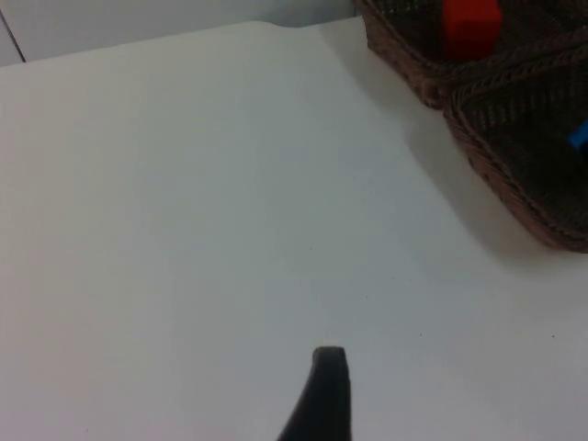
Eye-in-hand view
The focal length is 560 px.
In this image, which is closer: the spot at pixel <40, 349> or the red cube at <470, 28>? spot at pixel <40, 349>
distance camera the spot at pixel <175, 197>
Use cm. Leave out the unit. 53.5
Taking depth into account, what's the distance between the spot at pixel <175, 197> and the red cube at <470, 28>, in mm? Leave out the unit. 342
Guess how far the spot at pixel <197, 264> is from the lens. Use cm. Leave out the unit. 49.2
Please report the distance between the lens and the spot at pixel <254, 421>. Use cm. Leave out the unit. 41.4
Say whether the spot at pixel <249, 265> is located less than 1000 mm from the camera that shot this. yes
